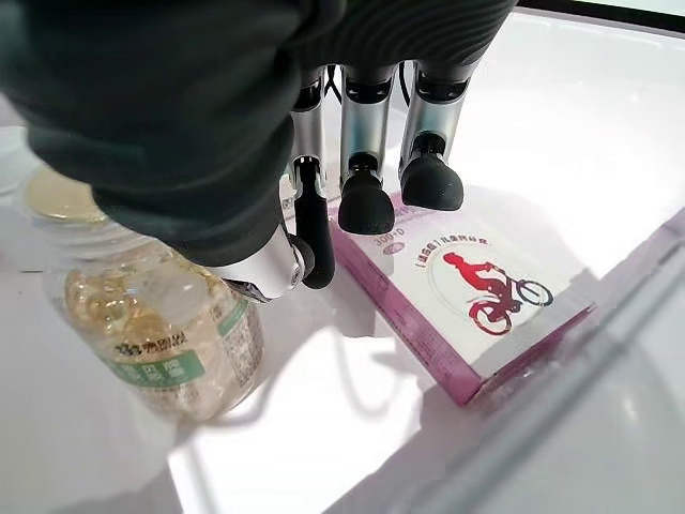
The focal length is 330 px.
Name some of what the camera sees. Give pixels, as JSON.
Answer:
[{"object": "pink medicine box", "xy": [471, 290]}]

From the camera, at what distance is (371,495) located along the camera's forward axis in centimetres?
13.4

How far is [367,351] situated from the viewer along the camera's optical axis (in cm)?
17.4

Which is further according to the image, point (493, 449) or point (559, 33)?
point (559, 33)

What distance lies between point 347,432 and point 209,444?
2.44 inches

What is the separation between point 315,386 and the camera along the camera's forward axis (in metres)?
0.163

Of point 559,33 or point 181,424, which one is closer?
point 181,424

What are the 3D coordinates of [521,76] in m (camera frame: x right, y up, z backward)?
(0.141, 0.139, -0.250)

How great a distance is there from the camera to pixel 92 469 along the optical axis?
14.2 centimetres

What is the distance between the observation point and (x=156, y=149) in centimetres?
4.3

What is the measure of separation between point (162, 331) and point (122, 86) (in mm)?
91

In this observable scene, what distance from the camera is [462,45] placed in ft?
0.230

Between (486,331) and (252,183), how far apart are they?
0.445ft

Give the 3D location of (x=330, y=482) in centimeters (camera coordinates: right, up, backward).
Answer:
(-0.3, -9.4, -13.8)

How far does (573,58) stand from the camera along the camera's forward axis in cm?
22.1

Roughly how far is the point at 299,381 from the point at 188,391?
0.053 metres

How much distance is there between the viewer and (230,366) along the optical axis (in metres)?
0.138
